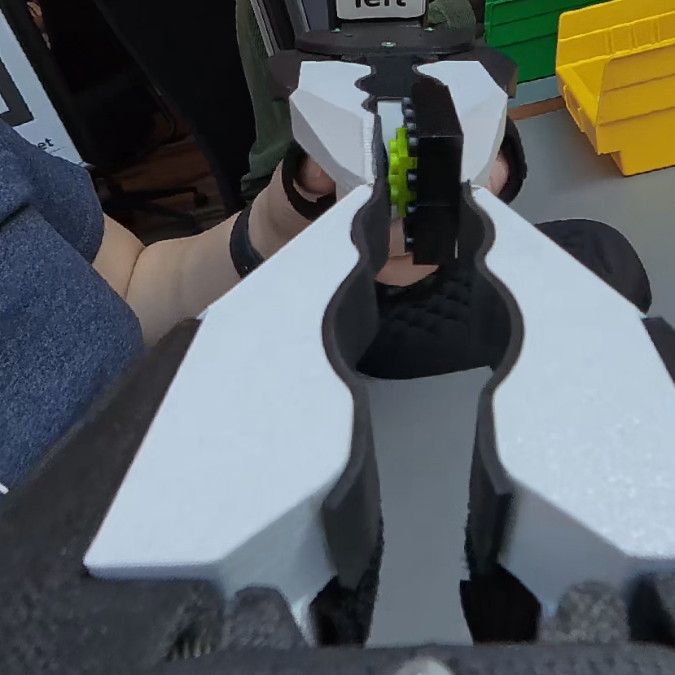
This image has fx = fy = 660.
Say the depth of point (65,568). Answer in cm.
7.2 centimetres
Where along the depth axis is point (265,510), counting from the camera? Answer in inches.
2.9 inches
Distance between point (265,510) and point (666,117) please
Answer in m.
0.488 metres
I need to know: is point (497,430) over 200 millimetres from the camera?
No
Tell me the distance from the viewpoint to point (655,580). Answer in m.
0.063 metres
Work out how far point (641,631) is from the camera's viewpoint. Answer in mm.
64 millimetres
